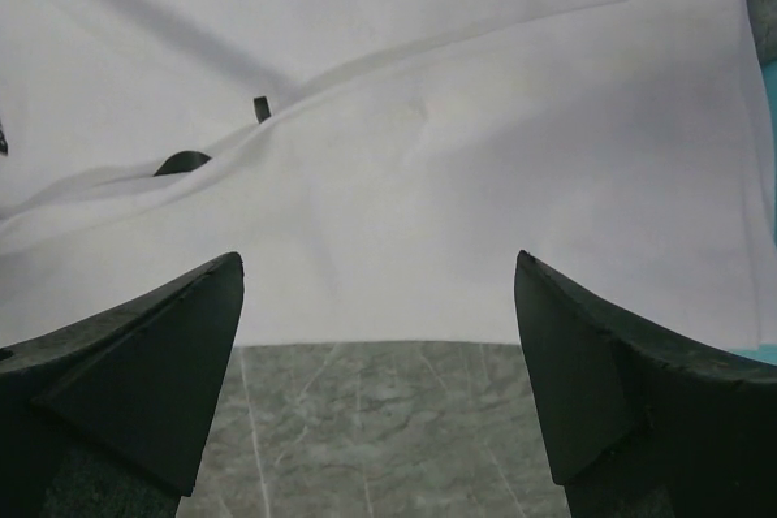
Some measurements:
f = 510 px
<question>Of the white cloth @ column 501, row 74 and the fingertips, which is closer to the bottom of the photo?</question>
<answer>the fingertips</answer>
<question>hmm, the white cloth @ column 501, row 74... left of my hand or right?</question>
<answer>right</answer>
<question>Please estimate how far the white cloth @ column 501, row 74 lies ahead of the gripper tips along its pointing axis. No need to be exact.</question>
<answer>10 cm</answer>
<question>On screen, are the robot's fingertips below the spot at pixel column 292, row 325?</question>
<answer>no</answer>
